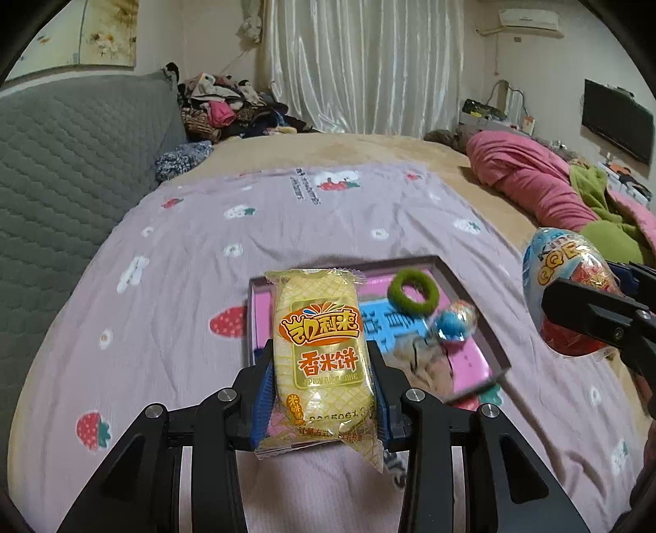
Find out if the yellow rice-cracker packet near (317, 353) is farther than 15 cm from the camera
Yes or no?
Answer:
no
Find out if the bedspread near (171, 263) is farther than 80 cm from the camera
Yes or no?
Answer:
no
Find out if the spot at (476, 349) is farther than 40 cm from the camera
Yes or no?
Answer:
no
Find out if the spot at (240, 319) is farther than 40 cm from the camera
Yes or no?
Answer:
no
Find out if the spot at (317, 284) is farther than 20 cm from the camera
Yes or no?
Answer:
no
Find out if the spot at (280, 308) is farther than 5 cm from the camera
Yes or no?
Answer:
yes
